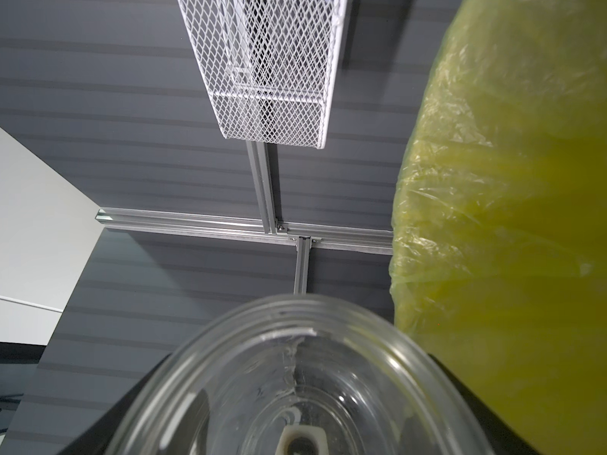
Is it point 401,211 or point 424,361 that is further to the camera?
point 401,211

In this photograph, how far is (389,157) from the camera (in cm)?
44.6

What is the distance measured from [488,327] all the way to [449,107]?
0.132 m

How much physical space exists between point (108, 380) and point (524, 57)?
30.40 inches

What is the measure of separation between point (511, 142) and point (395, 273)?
0.109m

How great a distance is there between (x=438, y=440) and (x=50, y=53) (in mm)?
528

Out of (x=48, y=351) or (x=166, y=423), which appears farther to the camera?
(x=48, y=351)

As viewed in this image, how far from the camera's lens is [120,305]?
2.009 feet

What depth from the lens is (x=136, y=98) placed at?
0.385m

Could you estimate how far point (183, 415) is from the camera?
7.6cm

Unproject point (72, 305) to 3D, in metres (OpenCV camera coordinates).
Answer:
(-0.547, 0.171, 0.609)

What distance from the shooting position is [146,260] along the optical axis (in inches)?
26.07

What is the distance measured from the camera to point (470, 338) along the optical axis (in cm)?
16.6

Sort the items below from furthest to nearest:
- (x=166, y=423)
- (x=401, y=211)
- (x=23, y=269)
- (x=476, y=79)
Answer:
(x=23, y=269) → (x=401, y=211) → (x=476, y=79) → (x=166, y=423)

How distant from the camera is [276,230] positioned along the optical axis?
26.25 inches

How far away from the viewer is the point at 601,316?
15.0cm

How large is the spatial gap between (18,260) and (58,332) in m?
0.742

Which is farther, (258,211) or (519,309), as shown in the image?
(258,211)

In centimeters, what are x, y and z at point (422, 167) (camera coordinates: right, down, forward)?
(8.5, -4.0, 18.3)

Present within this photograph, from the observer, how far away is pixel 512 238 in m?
0.168

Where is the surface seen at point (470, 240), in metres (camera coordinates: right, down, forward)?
(0.114, 0.008, 0.175)

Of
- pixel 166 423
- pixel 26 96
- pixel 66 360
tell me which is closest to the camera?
pixel 166 423

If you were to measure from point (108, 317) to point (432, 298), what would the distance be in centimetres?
70.3
